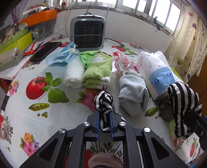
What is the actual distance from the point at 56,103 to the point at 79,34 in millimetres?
208

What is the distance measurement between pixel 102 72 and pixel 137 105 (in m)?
0.085

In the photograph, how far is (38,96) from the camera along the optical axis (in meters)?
0.128

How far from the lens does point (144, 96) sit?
125 mm

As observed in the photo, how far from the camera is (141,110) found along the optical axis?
0.417ft

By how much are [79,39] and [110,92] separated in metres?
0.193

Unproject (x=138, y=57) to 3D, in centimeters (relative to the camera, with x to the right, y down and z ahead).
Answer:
(11.3, -9.7, 22.0)

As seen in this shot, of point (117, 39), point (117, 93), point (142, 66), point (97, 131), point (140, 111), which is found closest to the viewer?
point (97, 131)

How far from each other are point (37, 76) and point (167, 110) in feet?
1.079

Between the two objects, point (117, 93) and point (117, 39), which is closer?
point (117, 93)

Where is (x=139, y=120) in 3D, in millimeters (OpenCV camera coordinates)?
(71, 63, 134)

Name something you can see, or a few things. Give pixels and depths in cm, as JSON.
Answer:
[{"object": "rolled green terry towel", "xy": [98, 72], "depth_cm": 13.9}, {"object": "fruit-and-flower printed tablecloth", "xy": [38, 113], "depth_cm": 10.7}, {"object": "black-and-white striped knit sock", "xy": [104, 102], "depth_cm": 10.7}, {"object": "soft white-and-blue tissue pack", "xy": [156, 72], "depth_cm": 15.5}, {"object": "rolled white waffle towel", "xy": [73, 73], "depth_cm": 14.6}, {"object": "balled pale grey sock", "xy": [133, 94], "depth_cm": 12.9}]

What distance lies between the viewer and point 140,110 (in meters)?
0.126

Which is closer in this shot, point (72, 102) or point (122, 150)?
point (122, 150)

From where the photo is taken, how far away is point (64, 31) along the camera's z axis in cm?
44.3

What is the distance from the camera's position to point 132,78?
0.141 m

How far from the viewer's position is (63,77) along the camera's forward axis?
169 millimetres

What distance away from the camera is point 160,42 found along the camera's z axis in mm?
466
